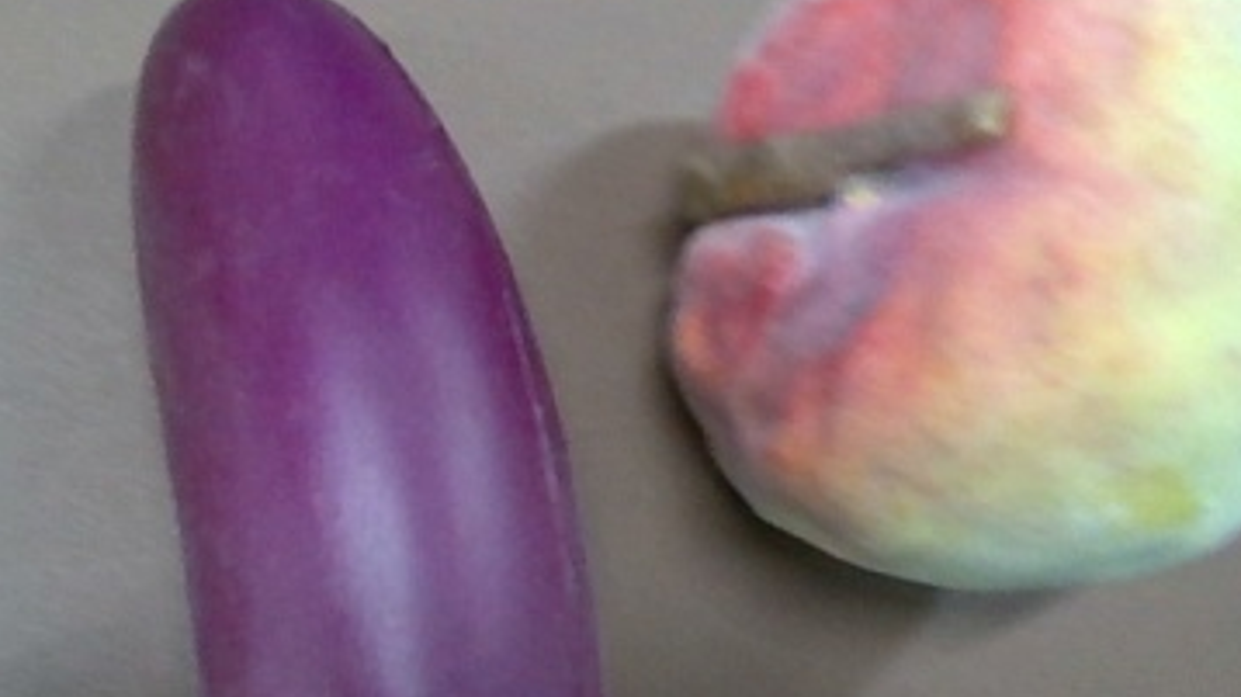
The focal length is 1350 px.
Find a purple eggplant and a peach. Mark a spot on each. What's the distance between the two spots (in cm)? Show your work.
Purple eggplant: at (393, 615), depth ≈ 10.3 cm
Peach: at (1048, 348), depth ≈ 11.6 cm
Gap in the image plane ≈ 6.0 cm
Depth gap = 11.6 - 10.3 = 1.3 cm
Straight-line distance = √(gap in the image plane² + depth gap²) = √(6.0² + 1.3²) = 6.1 cm
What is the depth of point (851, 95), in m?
0.137
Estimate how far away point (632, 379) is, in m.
0.172
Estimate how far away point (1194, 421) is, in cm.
11.6
